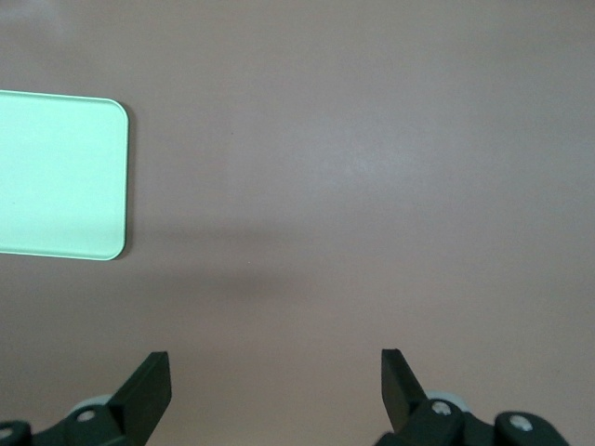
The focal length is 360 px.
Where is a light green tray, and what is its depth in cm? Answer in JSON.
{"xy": [62, 143], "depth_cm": 58.7}
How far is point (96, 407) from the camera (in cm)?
10.8
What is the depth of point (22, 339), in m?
0.63
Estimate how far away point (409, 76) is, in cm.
57.8
